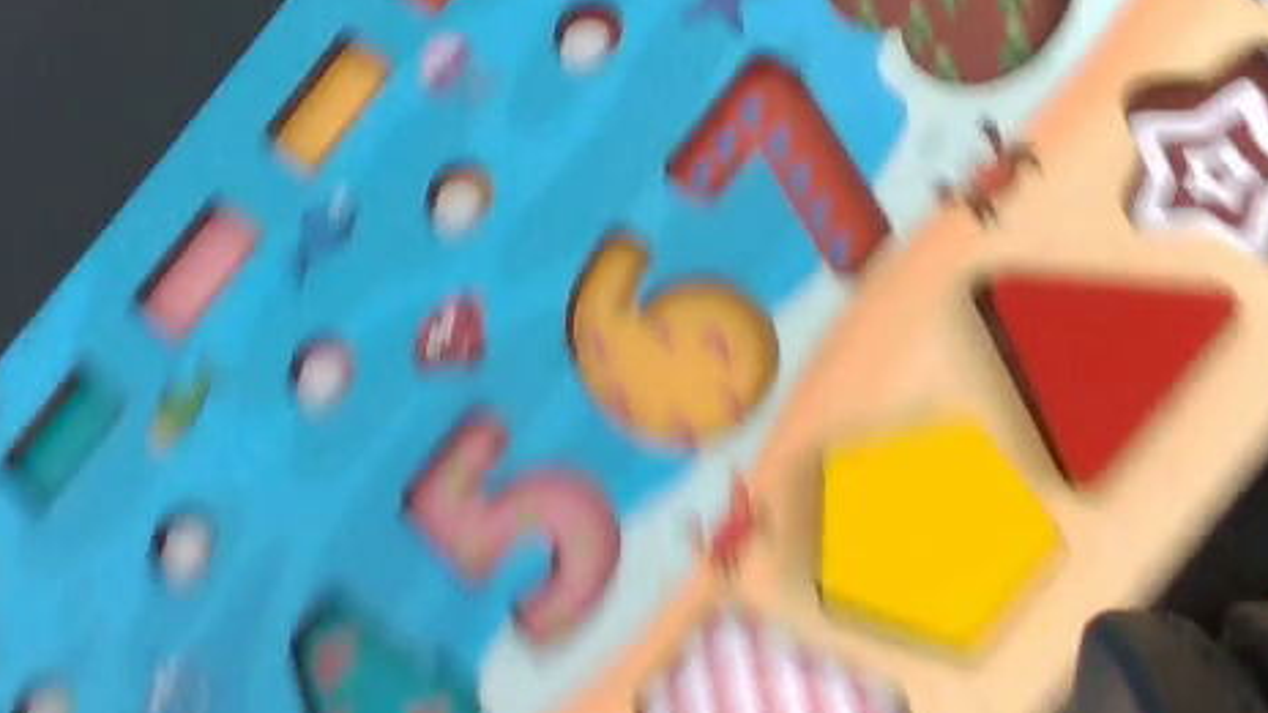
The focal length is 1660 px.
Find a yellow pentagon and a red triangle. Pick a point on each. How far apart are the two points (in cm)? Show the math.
Yellow pentagon: pixel (938, 534), depth ≈ 25.1 cm
Red triangle: pixel (1097, 351), depth ≈ 25.1 cm
Offset in the image plane ≈ 3.6 cm
Depth offset = 25.1 - 25.1 = 0.0 cm
Distance = √(offset in the image plane² + depth offset²) = √(3.6² + 0.0²) = 3.6 cm
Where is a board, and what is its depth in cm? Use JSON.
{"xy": [534, 446], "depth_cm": 27.3}
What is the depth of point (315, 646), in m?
0.28
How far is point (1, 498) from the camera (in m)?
0.30
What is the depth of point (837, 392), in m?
0.26
